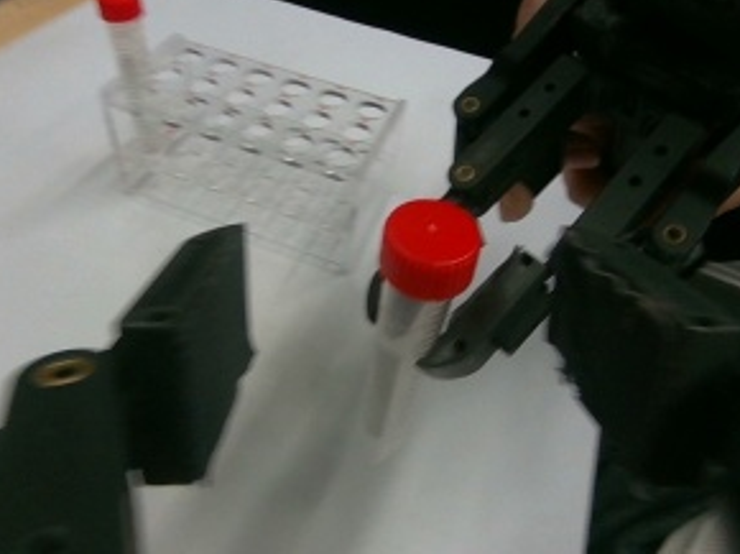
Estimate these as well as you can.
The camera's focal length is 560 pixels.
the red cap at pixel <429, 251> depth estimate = 4 in
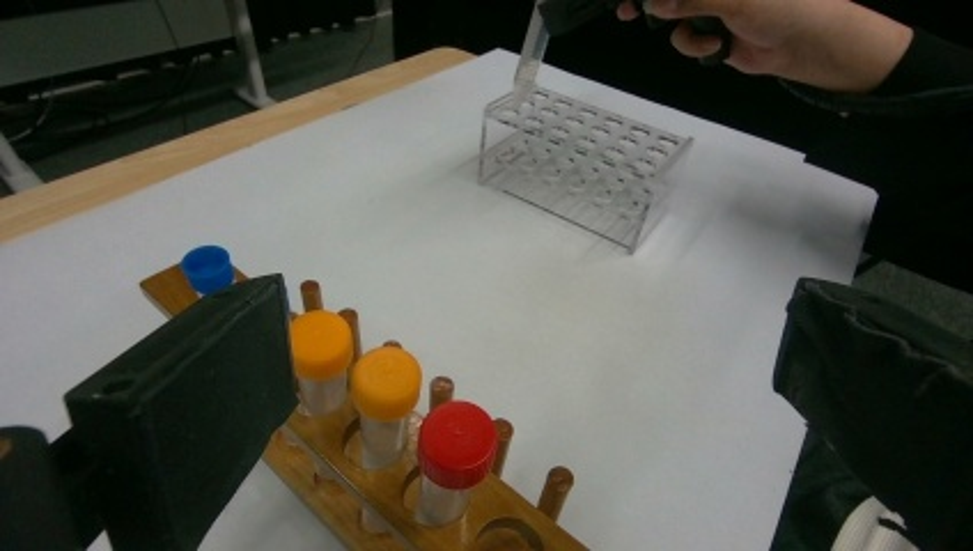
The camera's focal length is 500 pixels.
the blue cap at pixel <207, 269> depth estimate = 7 in
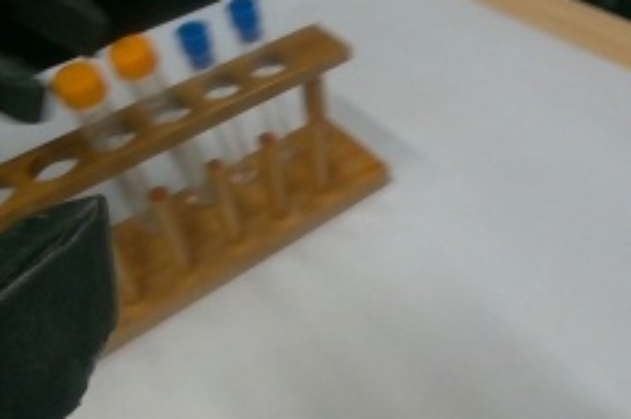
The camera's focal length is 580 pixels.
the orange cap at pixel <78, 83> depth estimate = 10 in
